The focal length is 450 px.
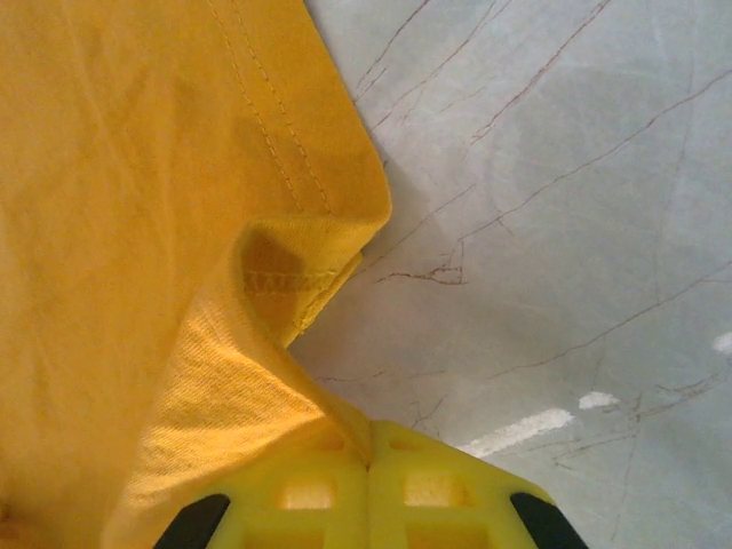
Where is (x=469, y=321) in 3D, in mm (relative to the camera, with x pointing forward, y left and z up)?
(103, -25, -10)

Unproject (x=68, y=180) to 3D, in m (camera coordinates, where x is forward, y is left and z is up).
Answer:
(0.145, 0.095, 0.031)

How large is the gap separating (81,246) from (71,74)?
0.054 meters

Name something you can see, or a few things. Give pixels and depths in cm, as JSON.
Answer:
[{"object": "table", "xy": [572, 229], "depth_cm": 8.8}]

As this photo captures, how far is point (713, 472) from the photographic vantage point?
90mm

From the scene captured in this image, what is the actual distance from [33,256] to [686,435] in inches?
7.98

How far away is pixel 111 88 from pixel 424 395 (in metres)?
0.121

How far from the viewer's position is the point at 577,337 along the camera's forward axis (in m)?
0.094

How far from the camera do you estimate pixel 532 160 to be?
8.8cm

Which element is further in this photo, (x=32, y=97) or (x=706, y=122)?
(x=32, y=97)

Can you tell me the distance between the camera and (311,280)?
0.111 m

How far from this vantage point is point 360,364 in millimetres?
118

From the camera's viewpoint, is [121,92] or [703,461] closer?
[703,461]

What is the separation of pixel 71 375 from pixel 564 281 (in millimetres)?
179

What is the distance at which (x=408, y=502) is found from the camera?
7.0 cm

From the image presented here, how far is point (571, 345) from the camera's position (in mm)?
95

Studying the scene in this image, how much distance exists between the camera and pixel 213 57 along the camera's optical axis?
0.109 meters

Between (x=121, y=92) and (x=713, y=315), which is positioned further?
(x=121, y=92)
